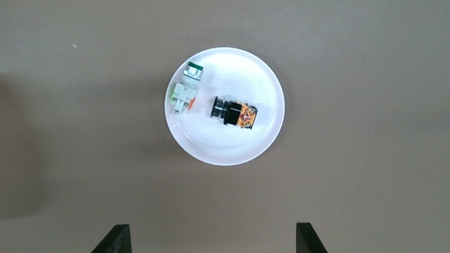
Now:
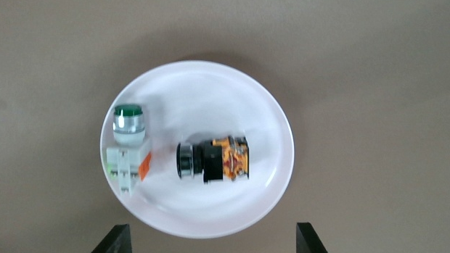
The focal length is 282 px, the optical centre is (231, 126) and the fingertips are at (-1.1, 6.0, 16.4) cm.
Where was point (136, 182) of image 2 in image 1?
[184, 110]
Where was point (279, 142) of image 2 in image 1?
[274, 117]
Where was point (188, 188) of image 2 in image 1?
[210, 127]
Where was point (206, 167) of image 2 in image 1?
[229, 114]
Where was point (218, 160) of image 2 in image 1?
[237, 113]
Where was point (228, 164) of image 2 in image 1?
[242, 117]
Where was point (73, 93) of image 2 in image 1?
[165, 46]
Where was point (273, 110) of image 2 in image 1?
[277, 96]
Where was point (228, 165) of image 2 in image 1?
[242, 117]
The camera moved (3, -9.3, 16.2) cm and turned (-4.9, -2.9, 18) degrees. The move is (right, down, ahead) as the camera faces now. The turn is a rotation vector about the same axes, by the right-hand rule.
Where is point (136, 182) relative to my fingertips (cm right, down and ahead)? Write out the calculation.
Same point in image 1: (184, 110)
Lens distortion: small
Without the rotation = (184, 110) rotated by (4.9, 2.9, -18) degrees = (192, 99)
Shift in y = 99 - 182 = -83 px
Pixels from centre = 99 - 126 = -27 px
Depth = (focal length * move down - pixels from centre * move ahead) / shift = (282 * (-9.3) - (-27) * 16.2) / (-83) = (-2622.6 - (-437.4)) / (-83) = -2185.2 / (-83) = 26.3 cm
Right of the camera = (x - centre x) * depth / focal length = (136 - 231) * 26.3 / 282 = -8.9 cm
Down from the camera = (y - centre y) * depth / focal length = (182 - 126) * 26.3 / 282 = 5.2 cm
Offset = (right, down, depth) - fingertips = (-8.9, 5.2, 26.3) - (-1.1, 6.0, 16.4) = (-7.8, -0.8, 9.9) cm
Between the fingers? no
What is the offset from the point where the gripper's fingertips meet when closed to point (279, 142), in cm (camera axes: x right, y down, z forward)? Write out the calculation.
Same point in image 1: (274, 117)
Lens distortion: small
Without the rotation = (274, 117) rotated by (4.9, 2.9, -18) degrees = (280, 78)
Shift in y = 78 - 142 = -64 px
Pixels from centre = 78 - 126 = -48 px
Depth = (focal length * move down - pixels from centre * move ahead) / shift = (282 * (-9.3) - (-48) * 16.2) / (-64) = (-2622.6 - (-777.6)) / (-64) = -1845 / (-64) = 28.8 cm
Right of the camera = (x - centre x) * depth / focal length = (279 - 231) * 28.8 / 282 = 4.9 cm
Down from the camera = (y - centre y) * depth / focal length = (142 - 126) * 28.8 / 282 = 1.6 cm
Offset = (right, down, depth) - fingertips = (4.9, 1.6, 28.8) - (-1.1, 6.0, 16.4) = (6.0, -4.4, 12.4) cm
Between the fingers? no
